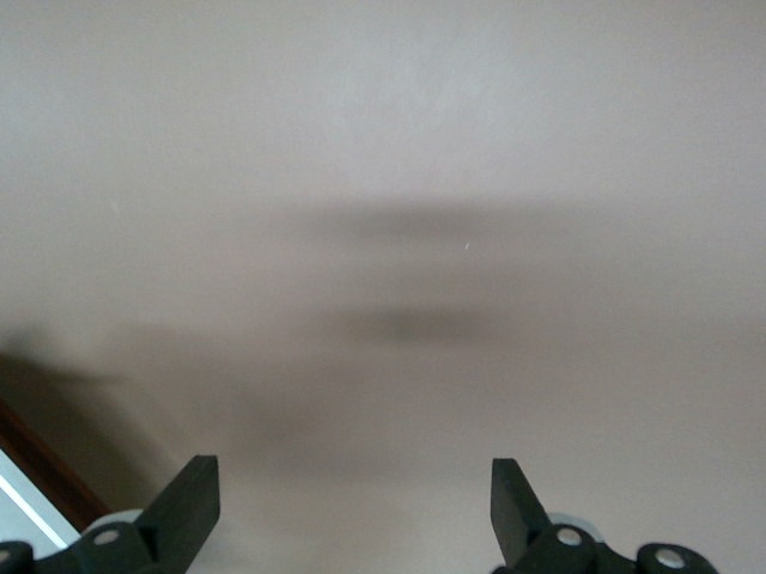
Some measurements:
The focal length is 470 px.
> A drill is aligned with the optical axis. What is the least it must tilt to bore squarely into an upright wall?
70°
